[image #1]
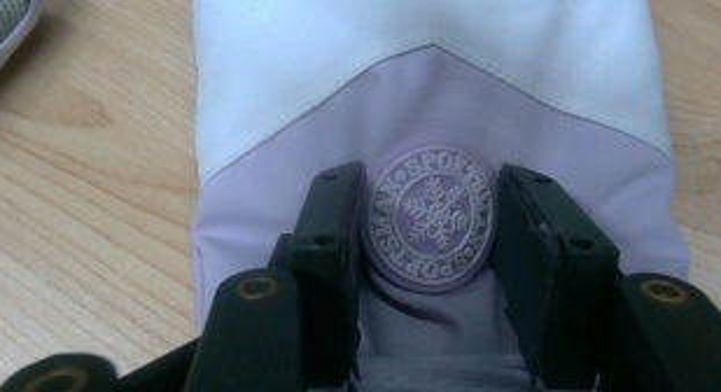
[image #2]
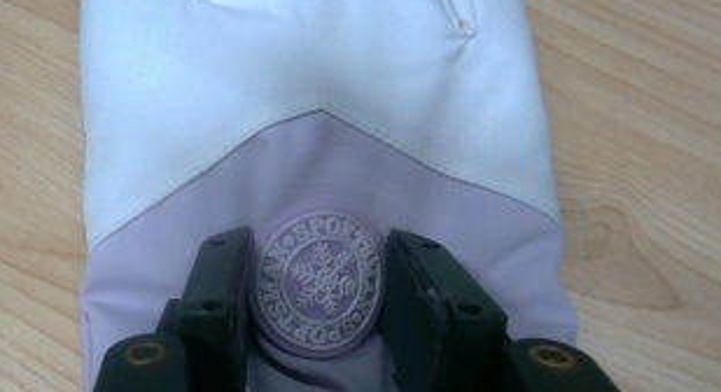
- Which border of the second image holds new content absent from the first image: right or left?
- right
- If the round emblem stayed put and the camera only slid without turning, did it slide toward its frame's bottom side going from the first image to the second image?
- no
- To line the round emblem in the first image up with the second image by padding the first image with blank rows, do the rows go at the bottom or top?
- top
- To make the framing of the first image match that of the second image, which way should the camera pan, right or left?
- right
